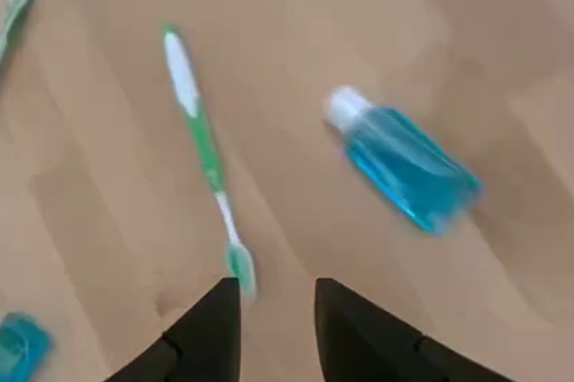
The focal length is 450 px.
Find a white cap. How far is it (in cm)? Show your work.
Position in the image: (346, 105)
Endpoints: (329, 123), (359, 93)
Apparent size = sqrt((359 - 329)**2 + (123 - 93)**2) = 42 px
True size ~ 2.4 cm
Distance from the camera = focal length * true size / apparent size = 450 * 2.4 / 42 = 25.7 cm
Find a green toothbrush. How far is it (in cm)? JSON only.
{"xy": [240, 265], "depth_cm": 26.6}
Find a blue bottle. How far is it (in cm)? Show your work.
Position in the image: (414, 173)
Endpoints: (330, 99), (459, 212)
Apparent size = sqrt((459 - 330)**2 + (212 - 99)**2) = 171 px
True size ~ 9.6 cm
Distance from the camera = focal length * true size / apparent size = 450 * 9.6 / 171 = 25.3 cm
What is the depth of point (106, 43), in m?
0.312
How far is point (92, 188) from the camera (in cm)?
30.6
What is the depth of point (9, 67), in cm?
33.2
